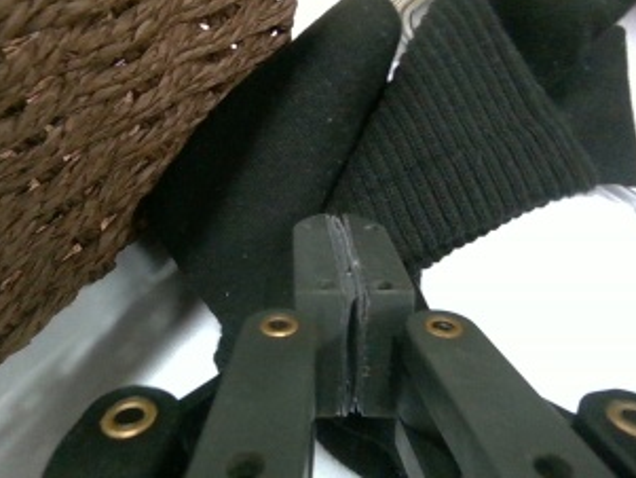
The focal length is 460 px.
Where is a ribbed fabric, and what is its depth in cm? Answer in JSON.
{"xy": [470, 155], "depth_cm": 10.3}
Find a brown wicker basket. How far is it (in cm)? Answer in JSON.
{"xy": [39, 79], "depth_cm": 7.7}
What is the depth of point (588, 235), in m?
0.16
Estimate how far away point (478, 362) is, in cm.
6.1
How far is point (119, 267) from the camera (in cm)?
13.4
